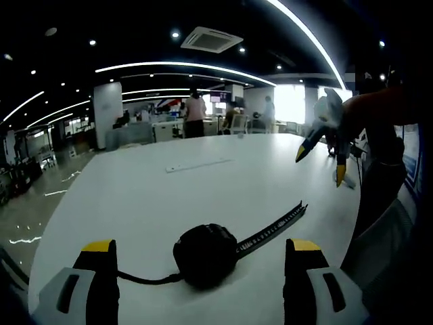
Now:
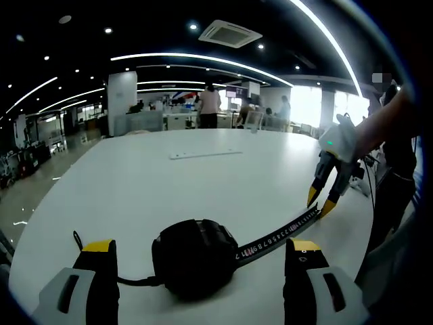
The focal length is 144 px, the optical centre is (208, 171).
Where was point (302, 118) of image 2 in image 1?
[287, 117]
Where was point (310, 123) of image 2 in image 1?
[296, 120]
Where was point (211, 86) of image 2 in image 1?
[195, 92]
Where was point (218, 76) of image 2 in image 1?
[201, 81]
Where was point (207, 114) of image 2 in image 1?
[193, 120]
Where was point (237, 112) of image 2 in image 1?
[223, 116]
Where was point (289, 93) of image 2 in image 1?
[273, 92]
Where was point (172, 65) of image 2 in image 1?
[155, 73]
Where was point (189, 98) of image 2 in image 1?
[174, 105]
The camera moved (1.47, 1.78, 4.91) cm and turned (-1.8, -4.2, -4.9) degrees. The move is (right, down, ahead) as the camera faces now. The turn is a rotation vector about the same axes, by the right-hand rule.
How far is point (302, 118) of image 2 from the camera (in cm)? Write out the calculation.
Match in image 1: (287, 117)
Lens distortion: too large to triangulate
Depth by eye ≈ 424.2 cm
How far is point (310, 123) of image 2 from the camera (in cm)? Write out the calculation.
Match in image 1: (296, 120)
Lens distortion: too large to triangulate
Depth by eye ≈ 391.6 cm
